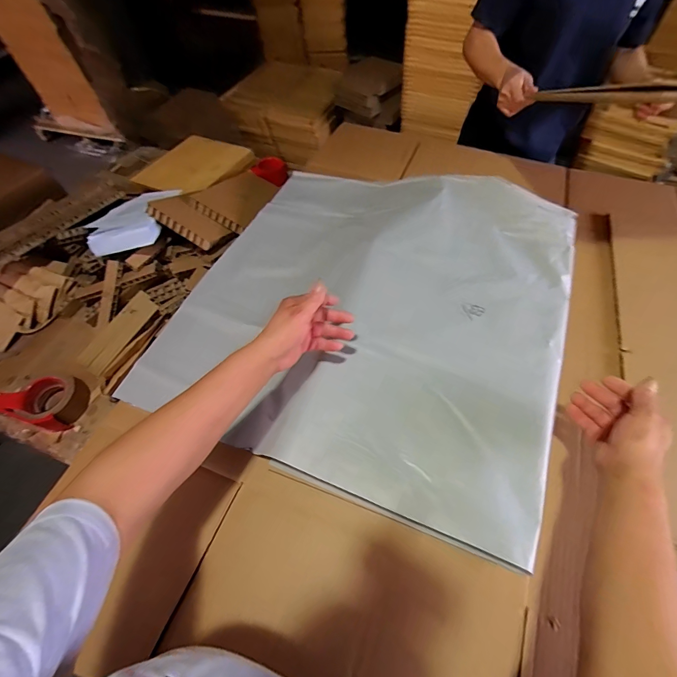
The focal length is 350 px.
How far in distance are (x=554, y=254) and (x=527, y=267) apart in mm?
65

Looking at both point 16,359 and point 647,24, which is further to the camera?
point 647,24

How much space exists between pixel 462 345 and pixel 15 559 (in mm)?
552

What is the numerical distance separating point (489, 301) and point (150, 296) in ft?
2.387

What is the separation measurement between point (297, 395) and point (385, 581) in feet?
0.913

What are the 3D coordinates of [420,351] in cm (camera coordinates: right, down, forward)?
(13.6, 2.1, 56.8)

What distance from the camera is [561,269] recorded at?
2.090 feet

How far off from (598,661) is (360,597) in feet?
0.885

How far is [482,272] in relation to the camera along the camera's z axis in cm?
64.6

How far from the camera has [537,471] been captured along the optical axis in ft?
1.484

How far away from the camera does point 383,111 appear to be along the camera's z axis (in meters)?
1.776

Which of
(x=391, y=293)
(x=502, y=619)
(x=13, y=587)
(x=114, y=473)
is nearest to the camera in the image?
(x=13, y=587)

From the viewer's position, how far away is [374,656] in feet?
1.359

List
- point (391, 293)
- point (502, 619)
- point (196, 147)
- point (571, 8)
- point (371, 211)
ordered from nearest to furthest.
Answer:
point (502, 619), point (391, 293), point (371, 211), point (571, 8), point (196, 147)

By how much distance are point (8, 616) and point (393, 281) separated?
58.1cm

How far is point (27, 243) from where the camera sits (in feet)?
2.813

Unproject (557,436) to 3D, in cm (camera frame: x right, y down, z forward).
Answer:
(35.6, 15.9, 55.3)

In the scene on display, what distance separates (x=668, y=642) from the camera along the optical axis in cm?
25.4

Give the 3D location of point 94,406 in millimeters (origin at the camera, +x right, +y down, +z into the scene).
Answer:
(-489, 137, 717)

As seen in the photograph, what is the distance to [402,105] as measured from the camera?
5.499ft

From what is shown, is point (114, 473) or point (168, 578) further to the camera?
point (168, 578)

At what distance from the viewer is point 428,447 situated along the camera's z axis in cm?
49.0

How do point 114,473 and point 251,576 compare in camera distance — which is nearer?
point 114,473
